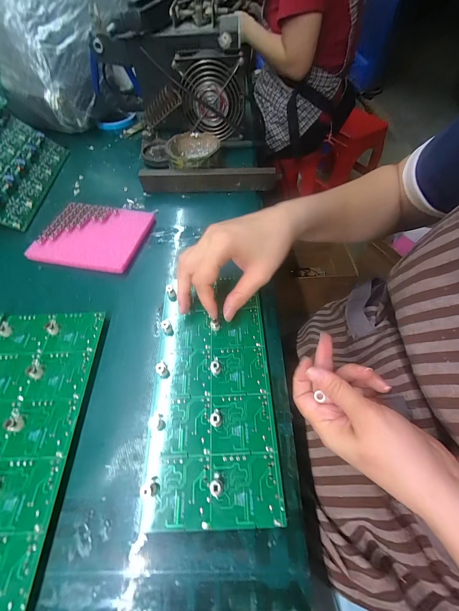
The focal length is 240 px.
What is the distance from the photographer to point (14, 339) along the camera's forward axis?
255 millimetres

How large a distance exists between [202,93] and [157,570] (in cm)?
59.7

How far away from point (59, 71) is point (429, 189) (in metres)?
0.603

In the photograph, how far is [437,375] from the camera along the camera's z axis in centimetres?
18.8

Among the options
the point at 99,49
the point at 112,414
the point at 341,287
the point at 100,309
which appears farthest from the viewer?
the point at 341,287

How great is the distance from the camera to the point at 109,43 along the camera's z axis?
0.391m

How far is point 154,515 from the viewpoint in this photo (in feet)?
0.581

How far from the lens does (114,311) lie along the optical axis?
0.283 metres

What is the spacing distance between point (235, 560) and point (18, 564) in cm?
14.7

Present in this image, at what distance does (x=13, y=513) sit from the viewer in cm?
17.9

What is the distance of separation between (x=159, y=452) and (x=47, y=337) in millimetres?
169

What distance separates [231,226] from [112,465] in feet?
0.752

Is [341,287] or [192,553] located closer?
[192,553]

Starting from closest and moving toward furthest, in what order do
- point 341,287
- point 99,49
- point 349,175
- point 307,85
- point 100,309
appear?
point 100,309 < point 99,49 < point 307,85 < point 341,287 < point 349,175

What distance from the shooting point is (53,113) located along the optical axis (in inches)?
17.71

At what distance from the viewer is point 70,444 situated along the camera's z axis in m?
0.204

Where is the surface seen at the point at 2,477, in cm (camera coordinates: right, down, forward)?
(-17.7, 13.4, 19.1)

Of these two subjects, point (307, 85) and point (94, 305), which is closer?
point (94, 305)

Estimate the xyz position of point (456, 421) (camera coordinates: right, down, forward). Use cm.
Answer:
(15.6, 8.0, 16.9)

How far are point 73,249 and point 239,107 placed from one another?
40.1cm

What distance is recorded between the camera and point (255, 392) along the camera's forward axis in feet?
0.728

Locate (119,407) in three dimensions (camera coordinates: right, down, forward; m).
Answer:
(-0.101, 0.094, 0.225)

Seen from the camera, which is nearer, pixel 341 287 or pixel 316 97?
pixel 316 97
